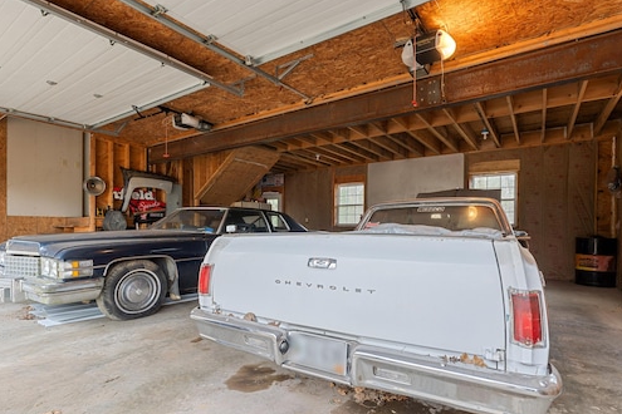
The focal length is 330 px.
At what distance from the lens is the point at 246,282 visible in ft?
7.32

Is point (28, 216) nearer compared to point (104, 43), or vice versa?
point (104, 43)

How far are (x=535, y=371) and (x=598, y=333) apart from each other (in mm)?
3296

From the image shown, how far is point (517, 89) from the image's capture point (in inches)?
164

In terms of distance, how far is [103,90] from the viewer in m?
5.10

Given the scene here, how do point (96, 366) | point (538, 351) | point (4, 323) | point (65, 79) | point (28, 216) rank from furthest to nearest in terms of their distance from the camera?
point (28, 216) → point (65, 79) → point (4, 323) → point (96, 366) → point (538, 351)

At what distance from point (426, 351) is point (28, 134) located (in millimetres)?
9094

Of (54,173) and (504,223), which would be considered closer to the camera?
(504,223)

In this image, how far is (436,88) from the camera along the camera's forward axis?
464 cm

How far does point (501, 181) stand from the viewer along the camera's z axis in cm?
845

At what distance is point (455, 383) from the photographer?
1405mm

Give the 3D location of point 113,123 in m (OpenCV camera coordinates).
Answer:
(-4.32, -1.80, 7.42)

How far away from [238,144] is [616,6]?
585 centimetres

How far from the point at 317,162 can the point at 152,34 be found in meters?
7.04

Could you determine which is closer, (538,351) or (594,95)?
(538,351)

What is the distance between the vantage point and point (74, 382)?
7.84ft

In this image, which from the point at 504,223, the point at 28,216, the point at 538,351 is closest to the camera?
the point at 538,351

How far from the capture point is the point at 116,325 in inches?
148

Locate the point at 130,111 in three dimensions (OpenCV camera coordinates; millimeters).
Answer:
(-3194, -1670, 5999)

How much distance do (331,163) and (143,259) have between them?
7559 mm

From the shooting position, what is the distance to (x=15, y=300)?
3.61 meters

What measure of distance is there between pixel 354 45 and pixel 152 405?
4.02 metres

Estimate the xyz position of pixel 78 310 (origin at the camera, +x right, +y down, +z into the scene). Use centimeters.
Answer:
(-302, 136, 424)
